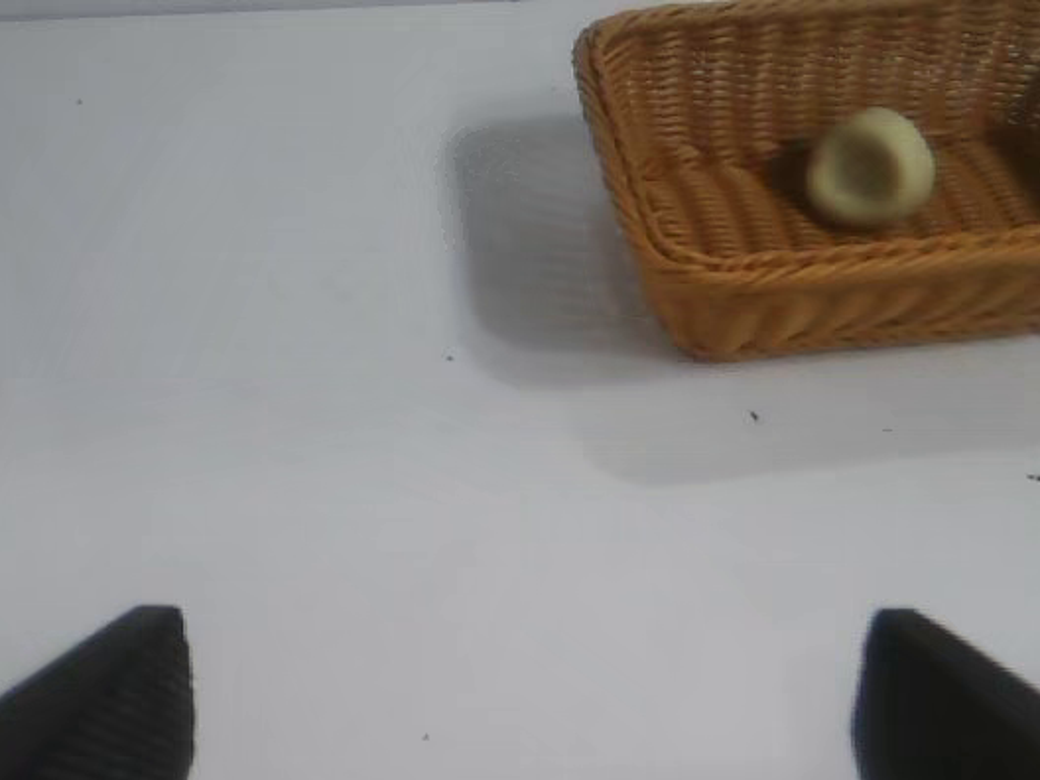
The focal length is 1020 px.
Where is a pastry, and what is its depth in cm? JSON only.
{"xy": [873, 166], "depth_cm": 46.7}
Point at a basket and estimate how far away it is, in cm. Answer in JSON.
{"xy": [836, 296], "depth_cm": 39.5}
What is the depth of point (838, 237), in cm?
48.5
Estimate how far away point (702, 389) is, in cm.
44.1
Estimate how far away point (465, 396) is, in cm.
44.0
